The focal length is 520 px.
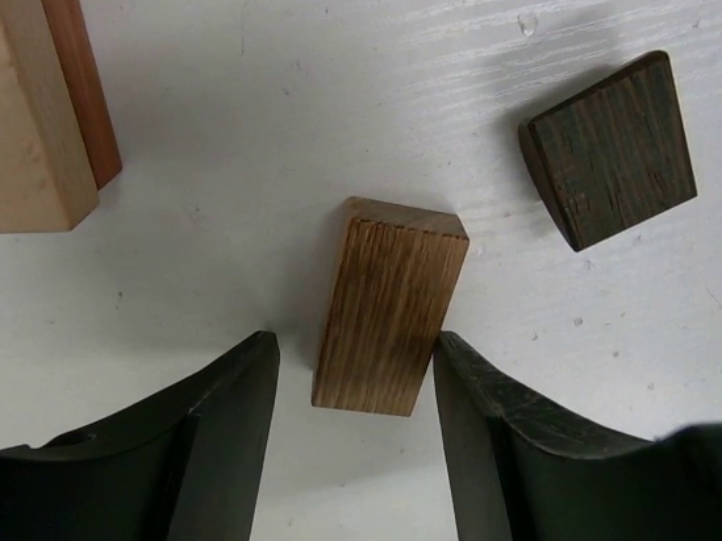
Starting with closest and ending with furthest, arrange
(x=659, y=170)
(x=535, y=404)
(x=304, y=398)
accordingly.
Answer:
(x=535, y=404), (x=659, y=170), (x=304, y=398)

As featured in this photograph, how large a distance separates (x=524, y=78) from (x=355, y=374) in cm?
8.5

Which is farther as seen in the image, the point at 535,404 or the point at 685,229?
the point at 685,229

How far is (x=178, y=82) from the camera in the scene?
11.5cm

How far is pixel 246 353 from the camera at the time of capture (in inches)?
4.79

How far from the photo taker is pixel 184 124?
0.119 meters

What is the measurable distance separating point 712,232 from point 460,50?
8.6 cm

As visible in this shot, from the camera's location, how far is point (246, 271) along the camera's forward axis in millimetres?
139

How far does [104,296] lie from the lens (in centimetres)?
14.1

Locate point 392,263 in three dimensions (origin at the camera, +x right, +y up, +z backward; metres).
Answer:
(0.008, 0.002, -0.124)

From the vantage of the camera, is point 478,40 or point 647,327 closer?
point 478,40

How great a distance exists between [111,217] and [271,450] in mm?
92

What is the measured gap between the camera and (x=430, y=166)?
0.126 meters

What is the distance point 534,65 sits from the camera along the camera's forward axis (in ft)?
0.378

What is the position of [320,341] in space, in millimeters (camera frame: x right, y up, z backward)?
(-11, -20, -145)

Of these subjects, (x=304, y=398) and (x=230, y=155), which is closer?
(x=230, y=155)

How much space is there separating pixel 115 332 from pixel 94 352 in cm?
1.0

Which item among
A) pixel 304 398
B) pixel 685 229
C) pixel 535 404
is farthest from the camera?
pixel 304 398

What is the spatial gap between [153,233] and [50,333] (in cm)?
4.7

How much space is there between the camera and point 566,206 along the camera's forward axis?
0.114 meters

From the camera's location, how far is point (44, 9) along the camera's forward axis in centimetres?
9.4

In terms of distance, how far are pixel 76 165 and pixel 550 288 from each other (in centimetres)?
12.0

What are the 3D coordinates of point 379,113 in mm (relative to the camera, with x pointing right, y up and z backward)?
(4, 36, -119)
